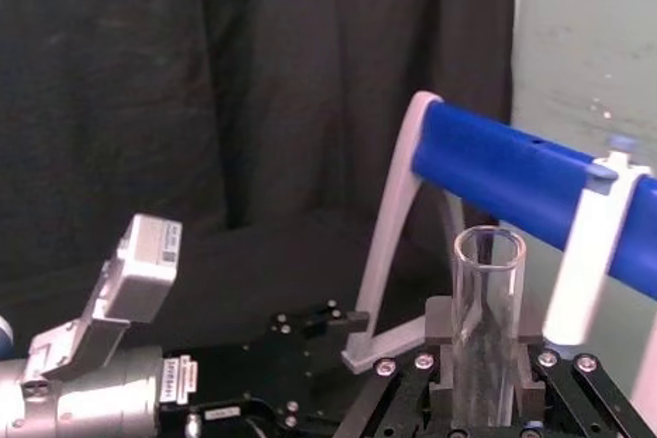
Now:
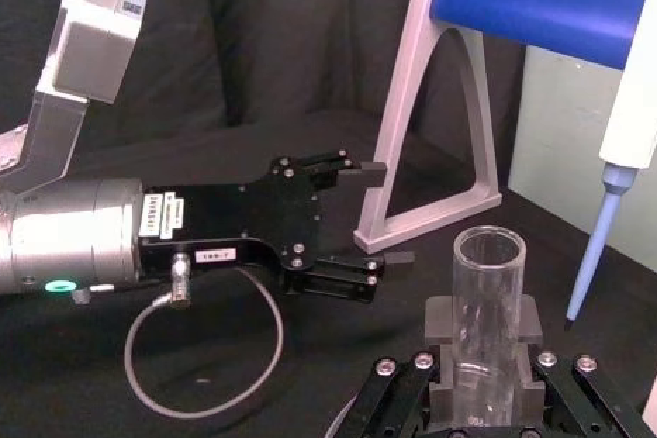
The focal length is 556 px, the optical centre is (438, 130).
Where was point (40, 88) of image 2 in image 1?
[95, 315]
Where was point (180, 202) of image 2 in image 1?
[194, 365]
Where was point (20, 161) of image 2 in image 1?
[71, 360]
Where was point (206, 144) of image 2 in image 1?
[209, 249]
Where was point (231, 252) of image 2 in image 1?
[235, 410]
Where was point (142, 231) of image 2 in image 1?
[162, 397]
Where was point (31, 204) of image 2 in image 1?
[73, 384]
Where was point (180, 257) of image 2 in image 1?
[193, 417]
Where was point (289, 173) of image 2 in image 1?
[285, 330]
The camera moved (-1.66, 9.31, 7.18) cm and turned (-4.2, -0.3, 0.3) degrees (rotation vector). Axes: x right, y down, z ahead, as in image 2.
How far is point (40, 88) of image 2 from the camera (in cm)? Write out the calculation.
Same point in image 1: (95, 315)
Lens distortion: small
Corrected for the turn = (95, 315) rotated by (4.2, 0.3, -0.3) degrees = (107, 272)
Disparity in y = 272 - 88 = 184 px
Pixels from centre = 272 - 130 = 142 px
Depth = (focal length * move down - pixels from centre * move ahead) / disparity = (556 * 9.31 - 142 * 7.18) / 184 = (5176.36 - 1019.56) / 184 = 4156.8 / 184 = 22.6 cm
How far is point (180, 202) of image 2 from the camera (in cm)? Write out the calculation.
Same point in image 1: (194, 365)
Lens distortion: small
Corrected for the turn = (194, 365) rotated by (4.2, 0.3, -0.3) degrees = (205, 319)
Disparity in y = 319 - 202 = 117 px
Pixels from centre = 319 - 130 = 189 px
Depth = (focal length * move down - pixels from centre * move ahead) / disparity = (556 * 9.31 - 189 * 7.18) / 117 = (5176.36 - 1357.02) / 117 = 3819.34 / 117 = 32.6 cm
